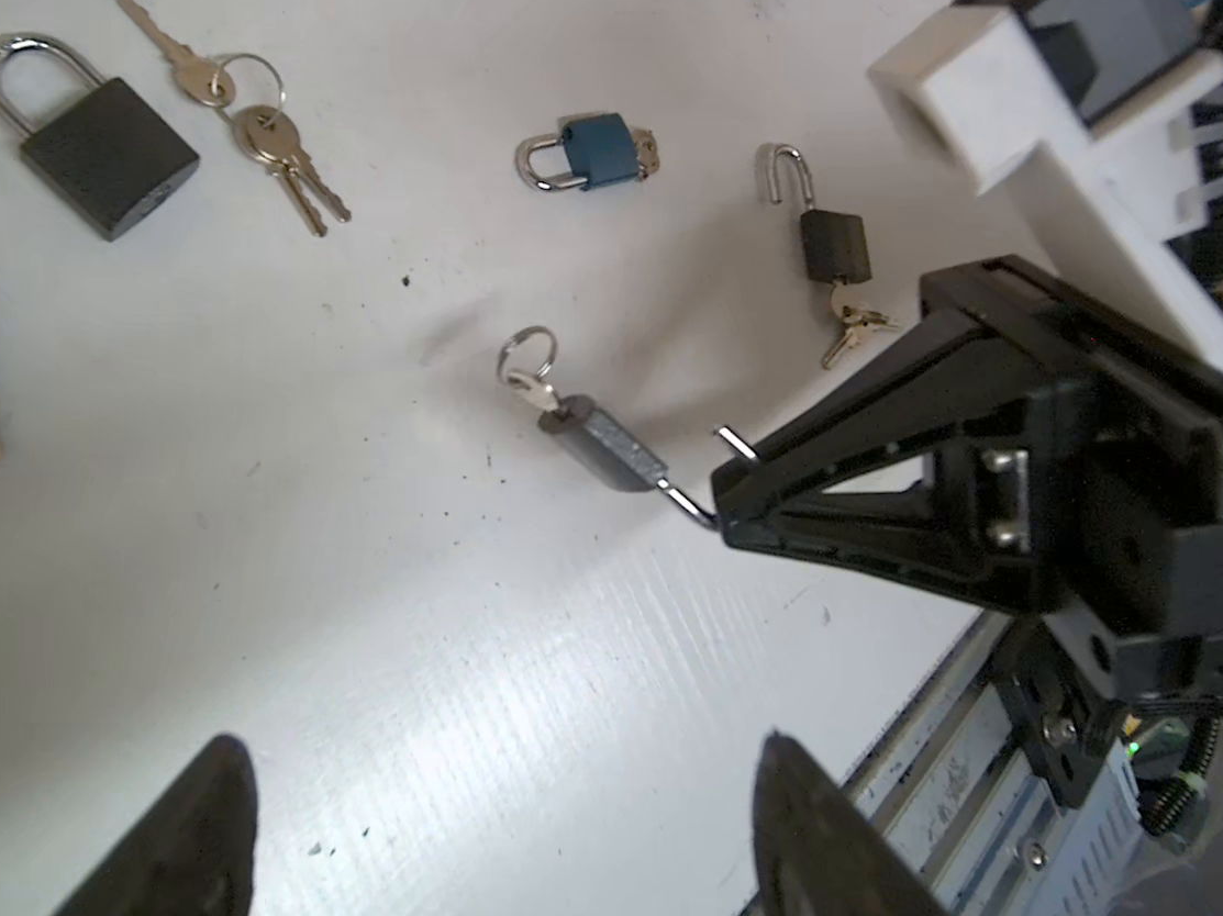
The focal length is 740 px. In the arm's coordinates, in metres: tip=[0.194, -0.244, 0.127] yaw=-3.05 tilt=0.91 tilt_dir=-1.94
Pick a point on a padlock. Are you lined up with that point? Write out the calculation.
Padlock: pixel (596, 447)
Going straight down, the gripper lands at: (280, 706)
Gap right in the image ≈ 0.073 m
Gap up in the image ≈ 0.063 m
Image right, in the arm's axes = (cos(yaw), sin(yaw)) = (cos(-3.05), sin(-3.05)) = (-0.996, -0.091)
Image up, in the arm's axes = (-sin(yaw), cos(yaw)) = (0.091, -0.996)
Move = gap right * image right + gap up * image up = 0.073 * (-0.996, -0.091) + 0.063 * (0.091, -0.996) = (-0.067, -0.069) m
Target = tip + move = (0.194, -0.244) + (-0.067, -0.069) = (0.127, -0.313) m
Length of the move = sqrt((-0.067)^2 + (-0.069)^2) = 0.096 m
Lined up (within 0.02 m)? 0.096 >= 0.02, so no
